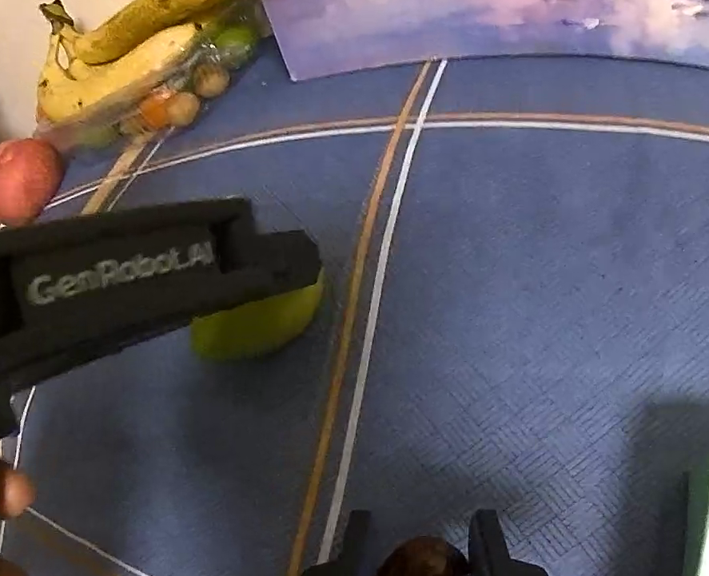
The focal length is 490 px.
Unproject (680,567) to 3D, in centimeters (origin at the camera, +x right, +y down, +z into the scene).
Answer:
(9.2, 7.5, 9.8)

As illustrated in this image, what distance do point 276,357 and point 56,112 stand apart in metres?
0.310

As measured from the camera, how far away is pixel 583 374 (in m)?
0.140

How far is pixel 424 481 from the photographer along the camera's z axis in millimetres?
140

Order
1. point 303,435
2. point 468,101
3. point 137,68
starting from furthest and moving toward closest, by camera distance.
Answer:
point 137,68 > point 468,101 > point 303,435

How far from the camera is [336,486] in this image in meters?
0.150

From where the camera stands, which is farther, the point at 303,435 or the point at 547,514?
the point at 303,435

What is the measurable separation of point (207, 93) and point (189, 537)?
29.1 centimetres

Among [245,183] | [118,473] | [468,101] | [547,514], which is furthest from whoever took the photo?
[245,183]

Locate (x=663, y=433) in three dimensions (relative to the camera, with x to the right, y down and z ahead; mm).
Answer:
(93, 40, 121)

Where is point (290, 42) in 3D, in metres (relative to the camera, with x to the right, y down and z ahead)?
(-0.044, -0.159, 0.286)

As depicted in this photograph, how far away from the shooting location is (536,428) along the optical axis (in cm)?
13.7

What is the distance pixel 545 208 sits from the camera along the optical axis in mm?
180

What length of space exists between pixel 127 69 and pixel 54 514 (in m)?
0.284

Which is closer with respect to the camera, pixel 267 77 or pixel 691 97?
pixel 691 97

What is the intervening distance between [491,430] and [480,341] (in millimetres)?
31

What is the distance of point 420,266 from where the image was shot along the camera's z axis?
184 millimetres

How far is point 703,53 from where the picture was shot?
201mm

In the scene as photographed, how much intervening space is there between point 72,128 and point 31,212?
3.35 inches

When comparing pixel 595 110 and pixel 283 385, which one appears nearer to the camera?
pixel 283 385

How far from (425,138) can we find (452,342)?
110 mm

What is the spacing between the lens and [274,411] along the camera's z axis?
173 millimetres

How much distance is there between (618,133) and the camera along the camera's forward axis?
0.629ft
